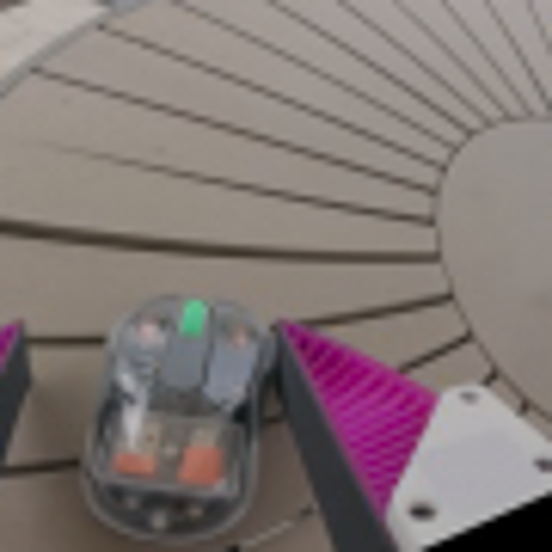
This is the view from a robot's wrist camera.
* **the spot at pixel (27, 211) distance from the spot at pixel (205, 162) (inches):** 4.0
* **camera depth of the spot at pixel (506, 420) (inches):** 4.2
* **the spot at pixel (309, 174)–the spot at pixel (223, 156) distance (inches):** 2.0
